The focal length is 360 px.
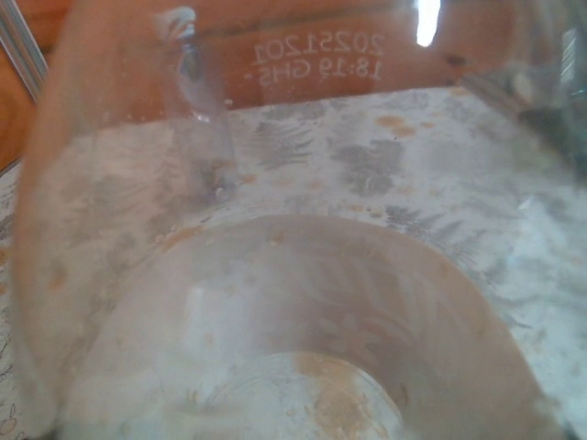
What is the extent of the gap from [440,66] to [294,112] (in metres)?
0.281

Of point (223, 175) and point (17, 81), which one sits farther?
point (17, 81)

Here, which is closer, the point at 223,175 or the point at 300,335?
the point at 300,335

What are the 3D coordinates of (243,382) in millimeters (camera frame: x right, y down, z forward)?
(-31, 99, 217)

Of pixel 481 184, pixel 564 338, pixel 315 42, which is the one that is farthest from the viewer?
pixel 315 42

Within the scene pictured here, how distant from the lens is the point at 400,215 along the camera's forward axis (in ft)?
1.080

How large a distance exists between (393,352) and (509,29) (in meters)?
0.627

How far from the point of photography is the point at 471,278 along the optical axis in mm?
261

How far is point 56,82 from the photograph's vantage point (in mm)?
631

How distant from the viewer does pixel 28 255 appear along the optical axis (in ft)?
1.125

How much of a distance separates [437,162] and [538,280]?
17.9 cm

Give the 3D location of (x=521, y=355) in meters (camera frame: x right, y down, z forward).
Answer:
(0.135, 0.081, 0.211)

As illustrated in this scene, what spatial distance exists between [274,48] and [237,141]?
0.698 feet

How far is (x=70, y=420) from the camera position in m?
0.210

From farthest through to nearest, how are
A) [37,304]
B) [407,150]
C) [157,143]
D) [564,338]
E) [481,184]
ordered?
[157,143], [407,150], [481,184], [37,304], [564,338]

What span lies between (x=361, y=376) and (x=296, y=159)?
0.281 m

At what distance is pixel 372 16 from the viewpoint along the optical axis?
579mm

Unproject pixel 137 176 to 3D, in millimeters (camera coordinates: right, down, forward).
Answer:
(-198, -54, 449)

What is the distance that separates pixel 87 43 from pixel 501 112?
0.655m

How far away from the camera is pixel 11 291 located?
1.001 feet

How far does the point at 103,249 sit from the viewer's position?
33.8 centimetres

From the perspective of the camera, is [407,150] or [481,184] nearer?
[481,184]

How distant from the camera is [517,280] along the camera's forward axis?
25.5 cm
